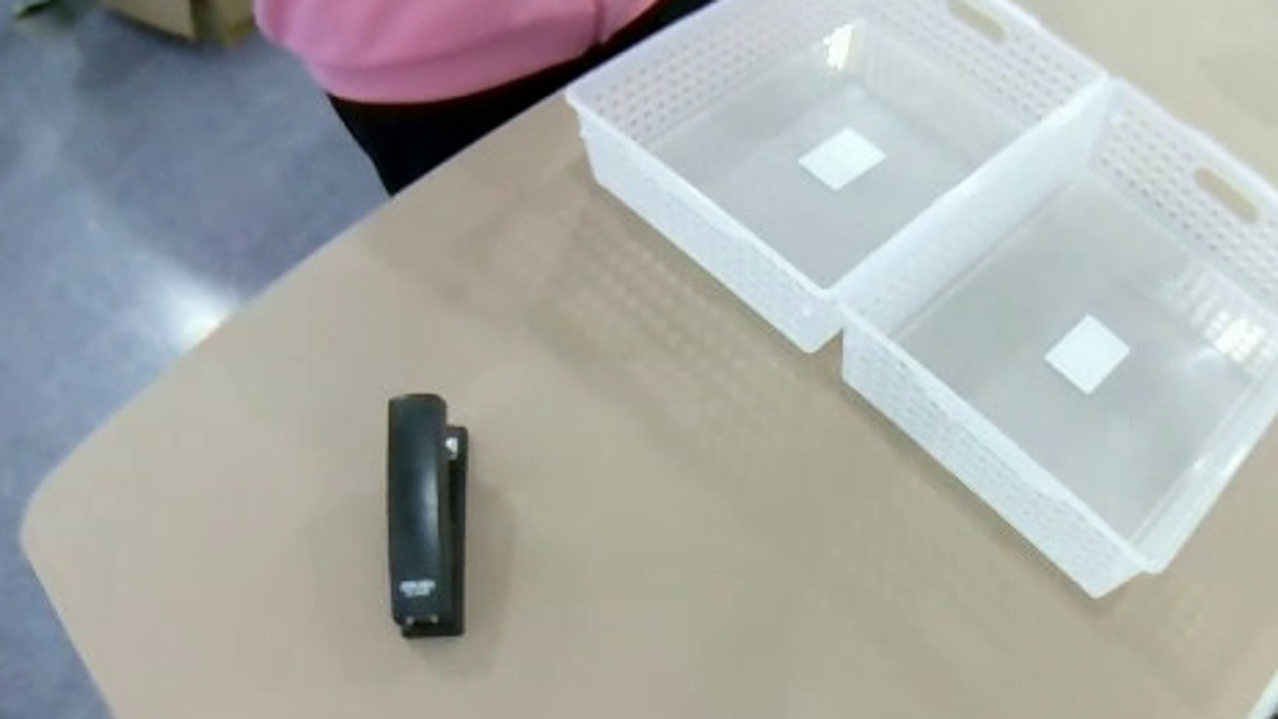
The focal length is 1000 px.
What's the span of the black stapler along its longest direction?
I'd say 11.9 cm.
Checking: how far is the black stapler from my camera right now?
Approximately 47.9 cm.
